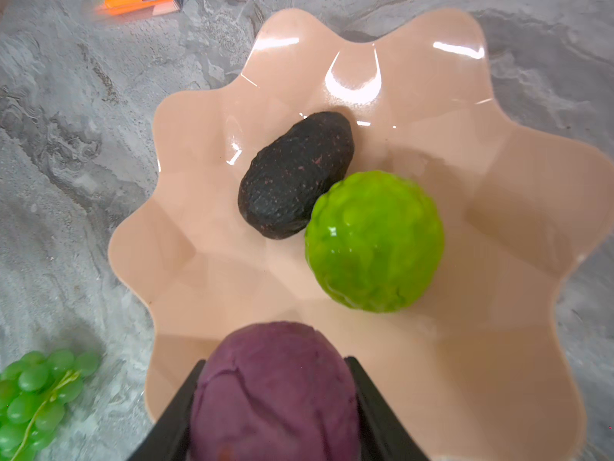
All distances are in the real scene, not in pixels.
line length the spot at pixel 198,184 to the spot at pixel 149,42: 0.209 m
estimated depth of the spot at pixel 363,316: 0.177 m
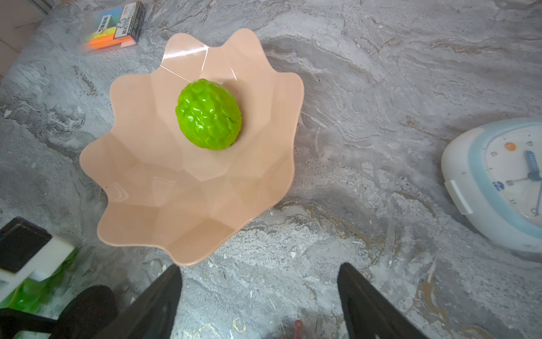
line length the spot at pixel 327,125 to the spot at pixel 195,220: 0.189 m
estimated depth of the spot at pixel 394,159: 0.209 m
